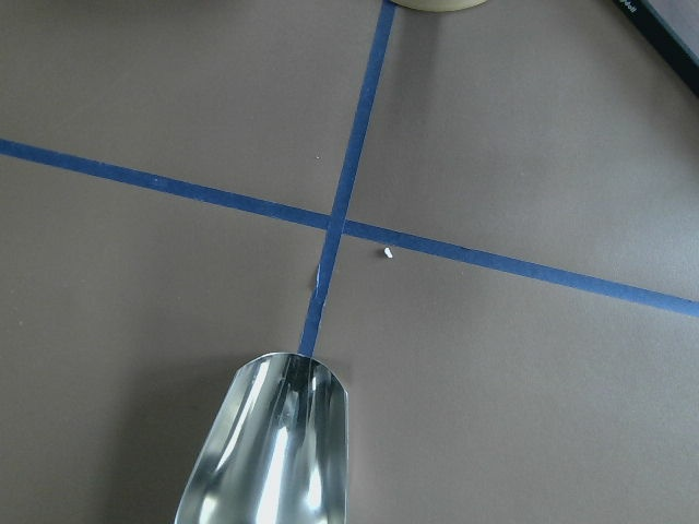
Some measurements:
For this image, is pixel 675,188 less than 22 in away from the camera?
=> Yep.
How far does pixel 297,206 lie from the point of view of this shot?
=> Approx. 13.3 in.
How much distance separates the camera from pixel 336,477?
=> Approx. 12.4 in.
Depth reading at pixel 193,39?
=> Approx. 13.4 in.
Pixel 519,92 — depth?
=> Approx. 13.6 in.
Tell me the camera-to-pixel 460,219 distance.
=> Approx. 13.4 in.
